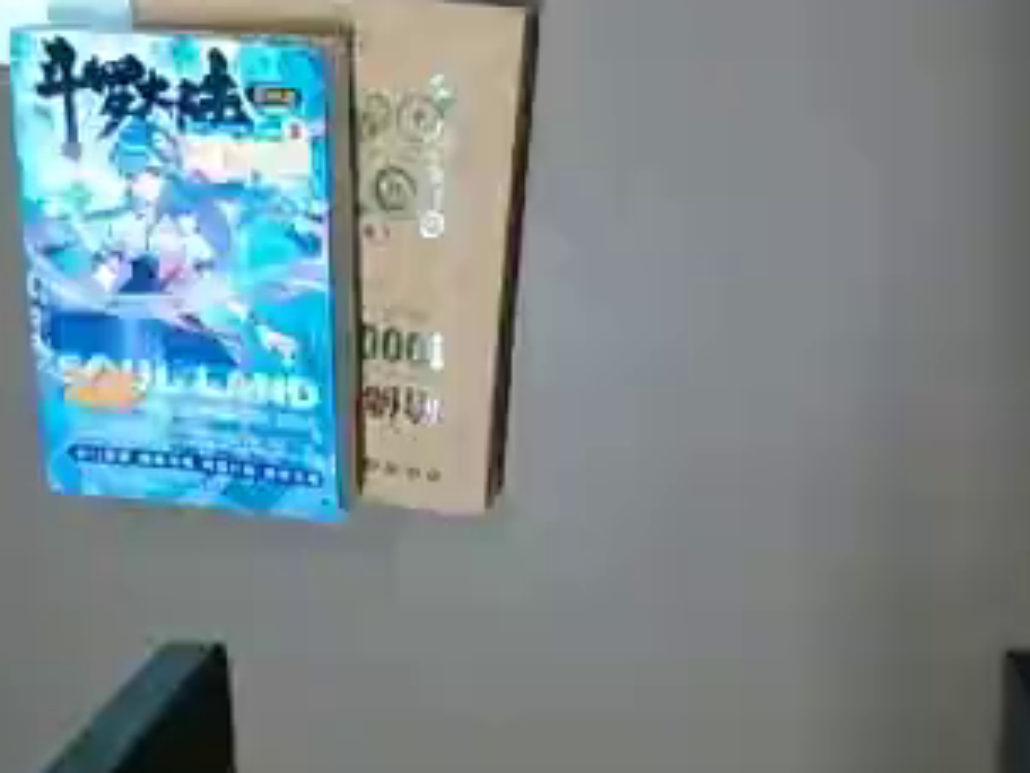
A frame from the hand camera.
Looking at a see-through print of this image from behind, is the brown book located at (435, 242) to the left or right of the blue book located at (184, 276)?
Left

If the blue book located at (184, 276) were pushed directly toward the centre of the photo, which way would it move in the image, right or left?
Right

